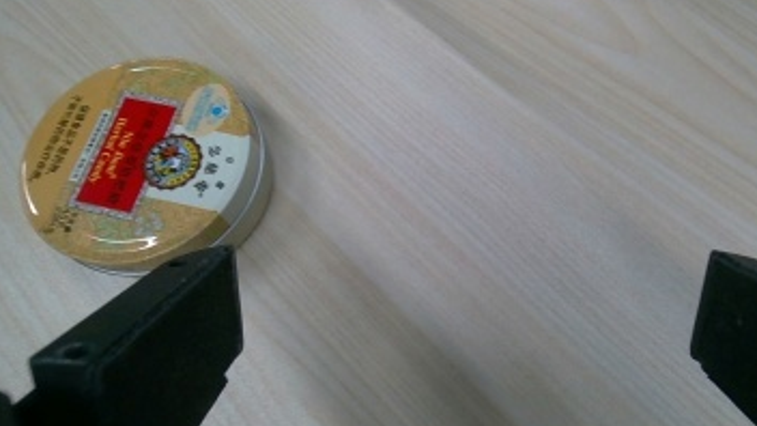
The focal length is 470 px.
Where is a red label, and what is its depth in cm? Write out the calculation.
Pixel: (112, 181)
Edge pixels: (102, 207), (153, 101)
Size in the image = sqrt((153 - 102)^2 + (207 - 101)^2) = 118 px
Physical size ≈ 3.7 cm
Depth = focal length * physical size / size in the image = 470 * 3.7 / 118 = 14.7 cm
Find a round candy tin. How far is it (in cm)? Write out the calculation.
Pixel: (145, 166)
Edge pixels: (24, 199), (257, 131)
Size in the image = sqrt((257 - 24)^2 + (199 - 131)^2) = 243 px
Physical size ≈ 7.0 cm
Depth = focal length * physical size / size in the image = 470 * 7.0 / 243 = 13.5 cm
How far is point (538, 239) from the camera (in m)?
0.154
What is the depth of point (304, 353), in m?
0.144
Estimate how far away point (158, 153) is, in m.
0.141
